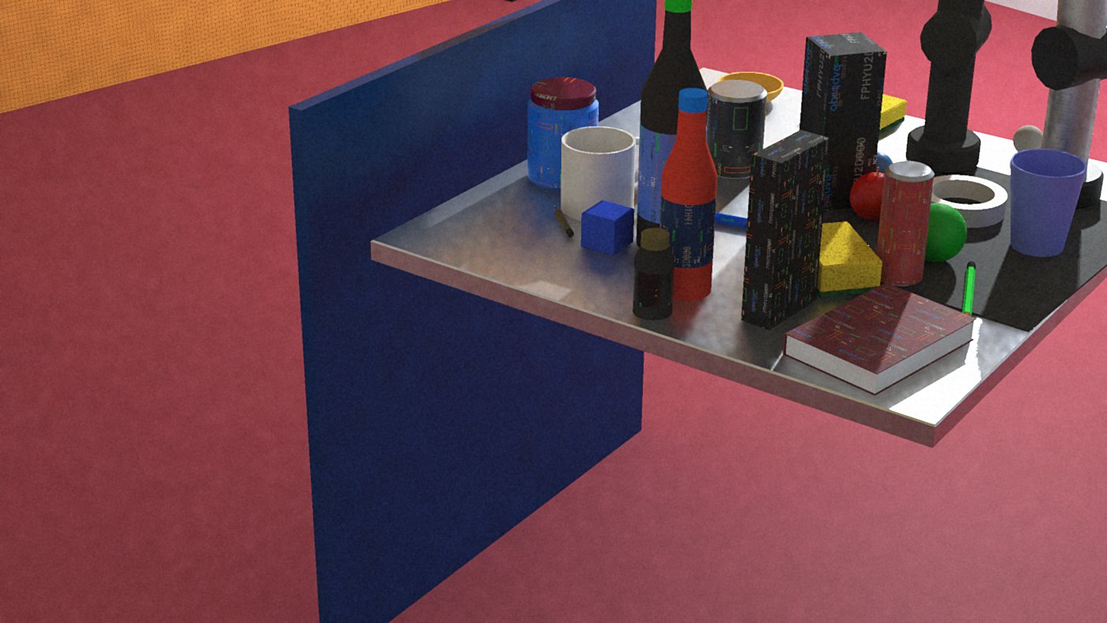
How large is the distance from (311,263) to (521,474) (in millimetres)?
673

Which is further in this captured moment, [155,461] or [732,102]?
[155,461]

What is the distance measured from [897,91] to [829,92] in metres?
2.404

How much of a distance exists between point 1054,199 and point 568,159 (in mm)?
561

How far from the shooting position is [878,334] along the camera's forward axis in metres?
1.909

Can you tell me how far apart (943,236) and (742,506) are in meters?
0.884

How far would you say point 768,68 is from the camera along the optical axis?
4.640 metres

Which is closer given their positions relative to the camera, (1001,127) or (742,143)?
(742,143)

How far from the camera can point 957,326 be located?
192.6cm

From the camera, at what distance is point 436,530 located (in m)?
2.621

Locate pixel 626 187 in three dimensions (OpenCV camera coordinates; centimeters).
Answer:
(8.7, -14.8, 220.8)

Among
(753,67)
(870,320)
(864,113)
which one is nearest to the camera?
(870,320)

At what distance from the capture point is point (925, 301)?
77.80 inches

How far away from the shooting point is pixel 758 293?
1.959m

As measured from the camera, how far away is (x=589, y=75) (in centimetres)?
262.6

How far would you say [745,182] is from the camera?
232.5 cm

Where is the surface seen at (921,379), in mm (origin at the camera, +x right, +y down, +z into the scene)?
(374, 69, 1877)
